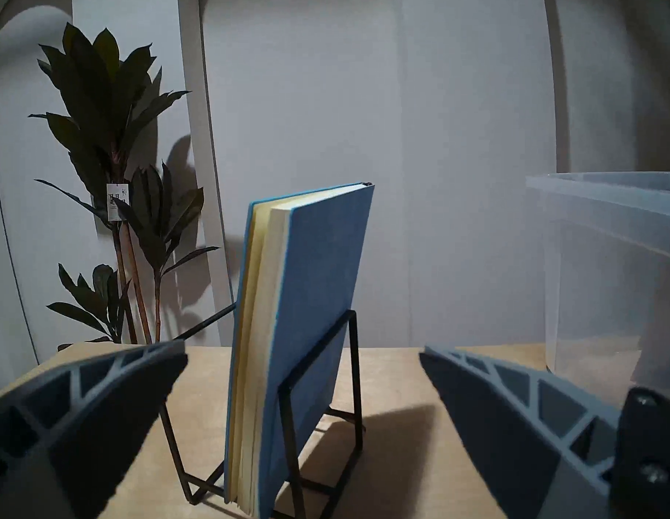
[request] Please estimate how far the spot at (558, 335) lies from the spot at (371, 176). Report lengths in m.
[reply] 1.13 metres.
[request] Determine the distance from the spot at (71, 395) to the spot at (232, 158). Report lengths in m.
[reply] 1.50 metres.
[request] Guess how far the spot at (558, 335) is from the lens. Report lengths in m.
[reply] 0.38 metres.
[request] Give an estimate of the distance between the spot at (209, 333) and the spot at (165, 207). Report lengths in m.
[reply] 0.56 metres.
